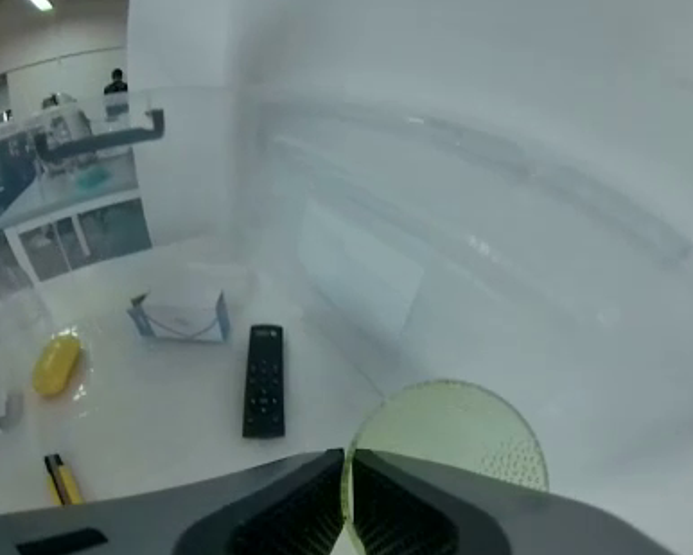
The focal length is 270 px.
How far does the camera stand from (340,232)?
30.3 cm

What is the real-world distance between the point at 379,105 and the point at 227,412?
0.34 metres

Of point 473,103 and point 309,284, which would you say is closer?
point 473,103

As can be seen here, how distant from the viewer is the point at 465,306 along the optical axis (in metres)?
0.20

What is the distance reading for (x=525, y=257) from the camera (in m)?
0.16

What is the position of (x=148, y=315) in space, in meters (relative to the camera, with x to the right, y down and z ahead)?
(-0.250, 0.039, 0.295)

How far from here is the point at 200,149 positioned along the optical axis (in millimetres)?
583

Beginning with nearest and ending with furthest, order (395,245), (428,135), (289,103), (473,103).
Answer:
(473,103) → (428,135) → (395,245) → (289,103)

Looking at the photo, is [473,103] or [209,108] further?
[209,108]

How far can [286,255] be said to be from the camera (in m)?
0.41

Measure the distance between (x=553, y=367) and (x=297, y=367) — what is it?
0.875 ft

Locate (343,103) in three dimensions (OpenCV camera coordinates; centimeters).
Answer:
(-0.3, -17.7, 26.0)

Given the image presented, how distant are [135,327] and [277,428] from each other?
263 mm

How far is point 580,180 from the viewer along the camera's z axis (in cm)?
12.7

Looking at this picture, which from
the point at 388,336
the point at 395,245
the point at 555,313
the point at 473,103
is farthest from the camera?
the point at 388,336

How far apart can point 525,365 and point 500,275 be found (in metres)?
0.07

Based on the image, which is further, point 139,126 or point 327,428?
point 139,126

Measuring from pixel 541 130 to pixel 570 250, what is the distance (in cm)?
7.5

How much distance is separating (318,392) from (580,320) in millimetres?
260

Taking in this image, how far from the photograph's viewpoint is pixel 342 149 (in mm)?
276

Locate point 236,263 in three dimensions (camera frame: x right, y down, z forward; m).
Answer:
(-0.205, -0.031, 0.489)

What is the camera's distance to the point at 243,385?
0.28 metres

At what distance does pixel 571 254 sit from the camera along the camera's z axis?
137 millimetres
